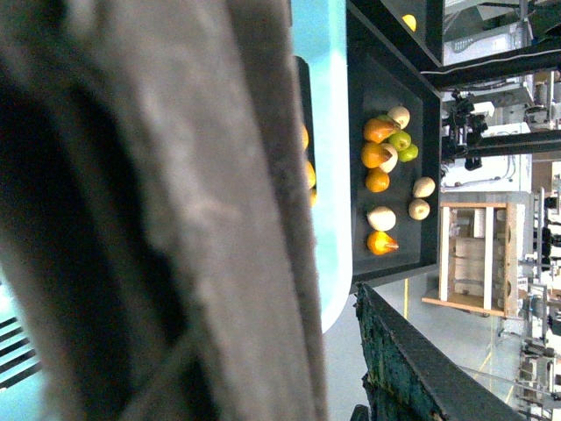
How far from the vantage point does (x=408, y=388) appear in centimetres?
6.7

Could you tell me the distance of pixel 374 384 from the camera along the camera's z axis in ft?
0.272

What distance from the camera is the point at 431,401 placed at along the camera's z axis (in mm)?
59

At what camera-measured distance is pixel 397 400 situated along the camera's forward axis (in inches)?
2.85

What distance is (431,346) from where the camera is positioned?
0.070 m
